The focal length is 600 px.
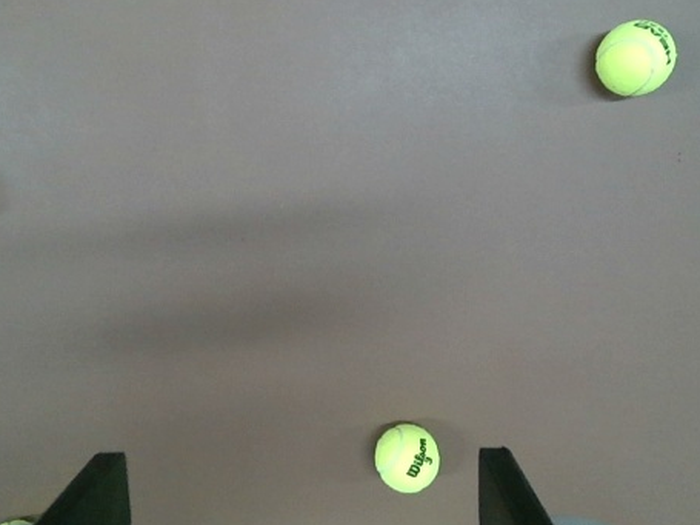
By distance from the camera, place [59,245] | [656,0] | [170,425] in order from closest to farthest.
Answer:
1. [656,0]
2. [59,245]
3. [170,425]

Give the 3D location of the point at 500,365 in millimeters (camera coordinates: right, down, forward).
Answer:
(162, 111, 646)

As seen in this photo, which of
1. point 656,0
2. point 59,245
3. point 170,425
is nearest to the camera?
point 656,0

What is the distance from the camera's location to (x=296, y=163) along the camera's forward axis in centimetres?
59.9

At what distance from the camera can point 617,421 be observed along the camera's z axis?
659 millimetres

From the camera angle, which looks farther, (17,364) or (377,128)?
(17,364)

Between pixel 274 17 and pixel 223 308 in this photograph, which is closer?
pixel 274 17

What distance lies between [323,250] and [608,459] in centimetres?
39.5

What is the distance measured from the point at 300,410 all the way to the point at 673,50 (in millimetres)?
510

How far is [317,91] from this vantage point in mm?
581

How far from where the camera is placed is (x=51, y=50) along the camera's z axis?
57.6cm

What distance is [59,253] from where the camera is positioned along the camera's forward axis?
62.6cm

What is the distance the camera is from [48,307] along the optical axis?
2.104 feet

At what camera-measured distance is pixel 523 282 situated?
624 mm

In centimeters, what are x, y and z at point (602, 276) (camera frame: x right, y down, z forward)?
(26.2, 1.4, 62.1)

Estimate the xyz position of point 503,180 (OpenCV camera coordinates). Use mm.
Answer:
(155, -82, 599)

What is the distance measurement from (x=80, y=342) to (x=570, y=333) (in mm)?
529

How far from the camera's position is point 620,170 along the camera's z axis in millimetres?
594

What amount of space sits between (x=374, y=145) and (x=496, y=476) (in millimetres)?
486

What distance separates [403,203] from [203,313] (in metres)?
0.242

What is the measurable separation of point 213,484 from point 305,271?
0.276 m

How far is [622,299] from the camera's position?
2.054 feet

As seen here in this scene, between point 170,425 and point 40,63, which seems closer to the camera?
point 40,63
